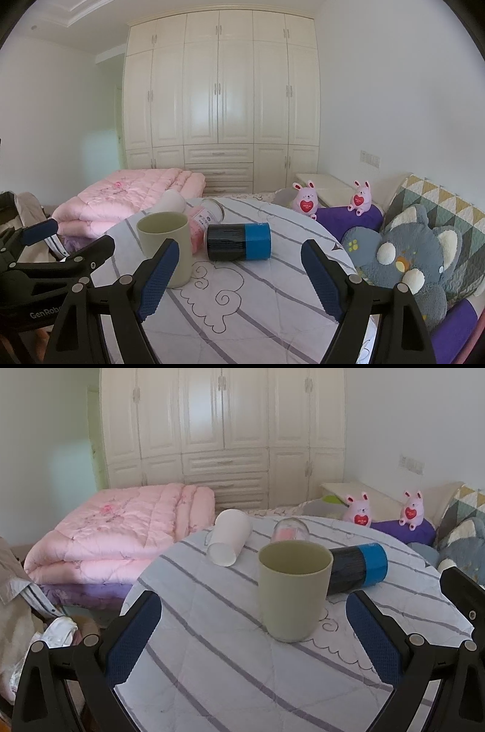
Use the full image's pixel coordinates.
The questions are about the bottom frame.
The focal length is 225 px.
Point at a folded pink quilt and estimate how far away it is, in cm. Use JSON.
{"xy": [119, 532], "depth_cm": 83.3}
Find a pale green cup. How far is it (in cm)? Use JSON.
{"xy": [294, 590], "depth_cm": 19.8}
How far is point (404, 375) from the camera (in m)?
1.01
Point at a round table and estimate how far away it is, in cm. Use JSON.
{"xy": [221, 681], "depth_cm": 18.7}
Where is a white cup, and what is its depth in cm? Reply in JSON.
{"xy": [230, 543], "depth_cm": 36.3}
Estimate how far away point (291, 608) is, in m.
0.21
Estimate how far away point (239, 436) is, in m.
1.91
